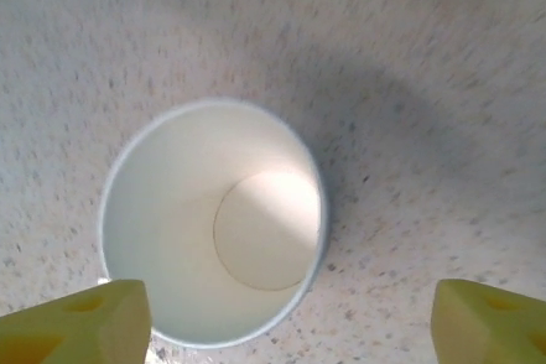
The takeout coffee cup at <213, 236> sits 17.9 cm from the gripper's fingertips.
